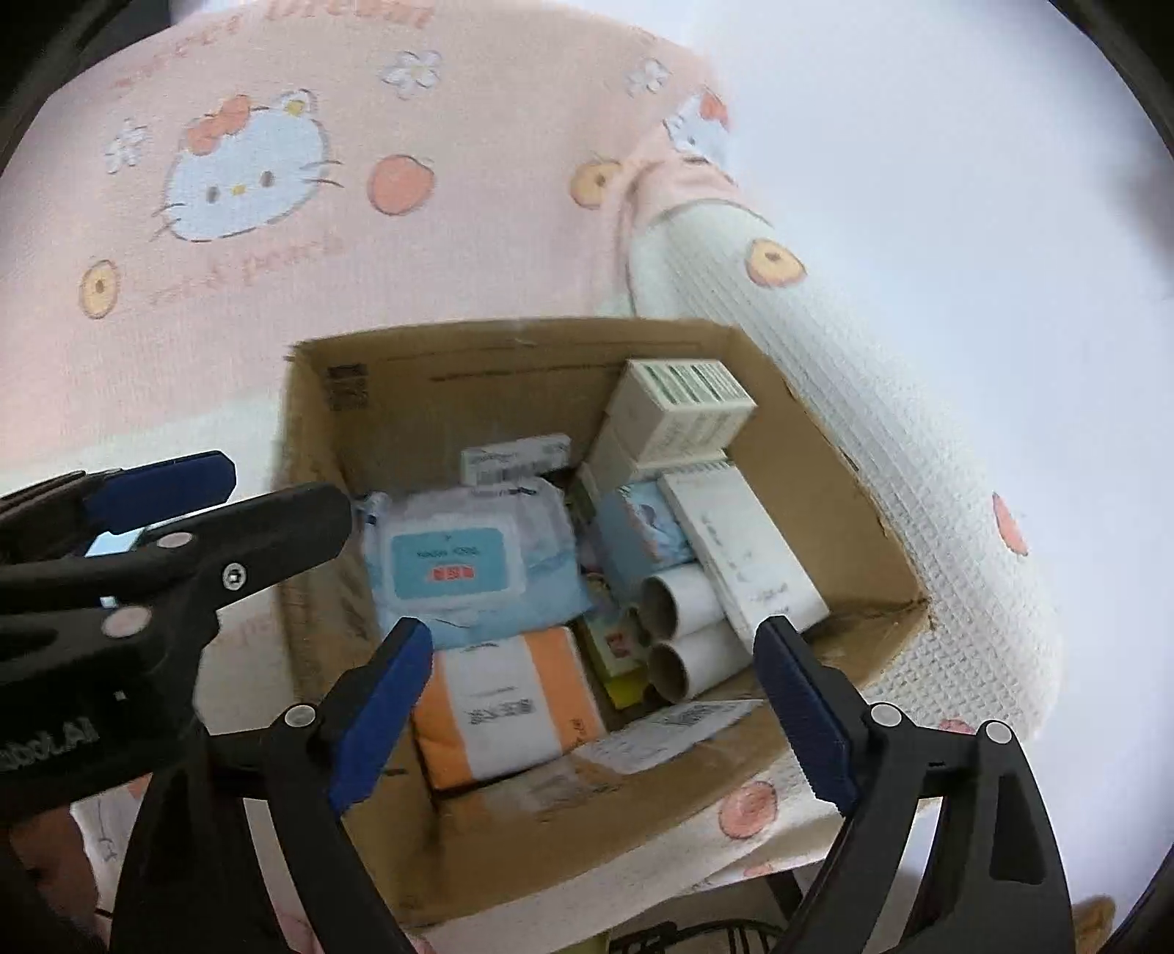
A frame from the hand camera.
Question: If someone meant to list the spiral notepad and the orange-and-white pack located at column 505, row 704 from right to left but mistakenly went left to right, which would they name first, the spiral notepad or the orange-and-white pack located at column 505, row 704?
Answer: the orange-and-white pack

Question: Which piece, left or right, would the spiral notepad land in if the picture were sliced top to bottom at a point between the blue wet-wipe pack located at column 454, row 558 and the spiral notepad?
Answer: right

